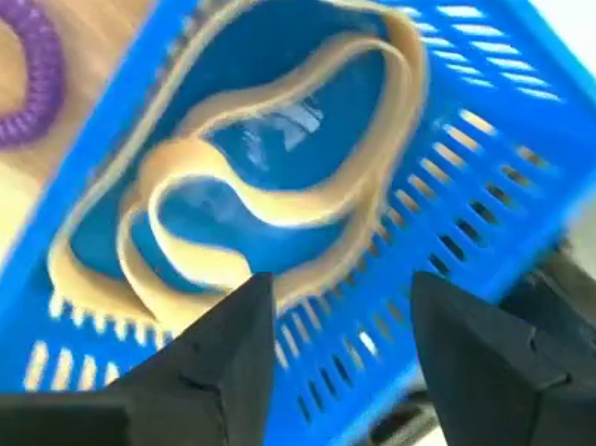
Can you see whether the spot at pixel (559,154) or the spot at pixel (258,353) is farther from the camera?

the spot at pixel (559,154)

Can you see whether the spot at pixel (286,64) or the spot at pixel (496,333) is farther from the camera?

the spot at pixel (286,64)

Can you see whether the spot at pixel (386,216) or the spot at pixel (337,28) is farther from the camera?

the spot at pixel (386,216)

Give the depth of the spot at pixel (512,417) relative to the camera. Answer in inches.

2.6 inches

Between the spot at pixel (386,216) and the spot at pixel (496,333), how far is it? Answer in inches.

3.9 inches

